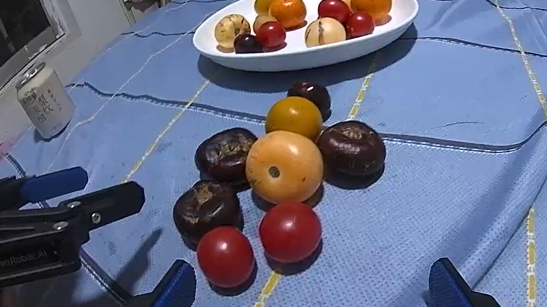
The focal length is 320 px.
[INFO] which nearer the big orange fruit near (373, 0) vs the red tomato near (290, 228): The red tomato
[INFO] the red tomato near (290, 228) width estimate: 3.0 cm
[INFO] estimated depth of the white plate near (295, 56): 24.7 cm
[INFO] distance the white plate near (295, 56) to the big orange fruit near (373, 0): 13.8 cm
